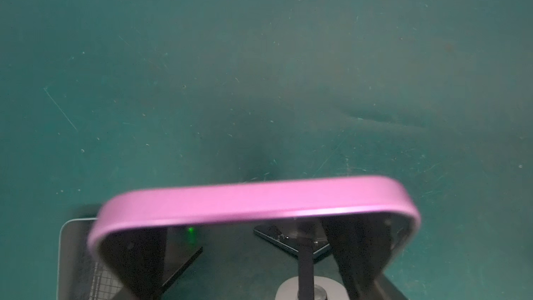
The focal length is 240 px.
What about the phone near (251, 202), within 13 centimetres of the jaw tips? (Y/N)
Y

